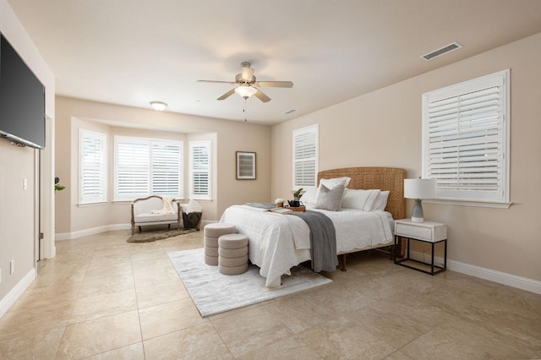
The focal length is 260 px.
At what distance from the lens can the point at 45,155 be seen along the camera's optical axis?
384cm

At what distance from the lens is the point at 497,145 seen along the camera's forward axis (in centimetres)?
313

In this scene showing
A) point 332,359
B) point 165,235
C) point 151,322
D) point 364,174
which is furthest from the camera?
point 165,235

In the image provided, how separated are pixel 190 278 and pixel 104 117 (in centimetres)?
423

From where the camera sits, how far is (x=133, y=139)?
6484 mm

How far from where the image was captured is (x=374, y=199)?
4.14 m

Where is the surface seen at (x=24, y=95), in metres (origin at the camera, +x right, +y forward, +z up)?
(-2.43, 2.54, 0.83)

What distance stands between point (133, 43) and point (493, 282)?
17.0 ft

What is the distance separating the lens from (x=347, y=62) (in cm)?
354

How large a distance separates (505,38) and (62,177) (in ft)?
24.0

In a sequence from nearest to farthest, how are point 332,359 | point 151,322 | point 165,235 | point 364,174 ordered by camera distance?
point 332,359, point 151,322, point 364,174, point 165,235

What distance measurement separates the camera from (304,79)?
4090mm

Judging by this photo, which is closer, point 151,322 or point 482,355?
point 482,355

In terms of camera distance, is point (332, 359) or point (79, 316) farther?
point (79, 316)

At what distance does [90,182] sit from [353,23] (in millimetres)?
5998

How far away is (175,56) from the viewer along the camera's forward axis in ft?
11.0

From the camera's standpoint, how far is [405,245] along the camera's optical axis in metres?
4.08

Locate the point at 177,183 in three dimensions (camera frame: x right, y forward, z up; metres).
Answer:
(-2.53, 7.04, -0.10)

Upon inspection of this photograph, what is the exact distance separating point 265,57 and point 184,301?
3053mm

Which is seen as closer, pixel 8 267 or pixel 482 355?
pixel 482 355

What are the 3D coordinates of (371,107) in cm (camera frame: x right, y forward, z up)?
(183, 466, 131)

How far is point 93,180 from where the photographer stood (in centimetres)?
581

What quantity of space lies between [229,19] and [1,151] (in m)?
2.46
